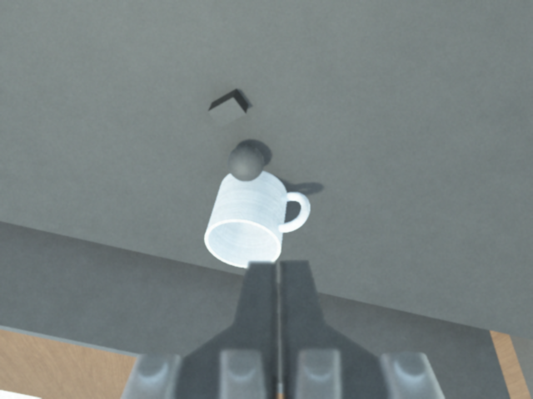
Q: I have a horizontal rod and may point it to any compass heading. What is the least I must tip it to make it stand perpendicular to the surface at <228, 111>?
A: Approximately 90°.
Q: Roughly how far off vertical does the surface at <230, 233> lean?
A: Approximately 0°.
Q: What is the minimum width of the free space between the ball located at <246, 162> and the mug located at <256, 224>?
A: Approximately 5 mm.
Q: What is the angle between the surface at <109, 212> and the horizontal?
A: Approximately 0°.
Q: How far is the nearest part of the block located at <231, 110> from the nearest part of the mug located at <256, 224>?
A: Approximately 76 mm.
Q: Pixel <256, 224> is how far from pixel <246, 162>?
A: Approximately 70 mm.
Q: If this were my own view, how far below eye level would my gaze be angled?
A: Approximately 44°.
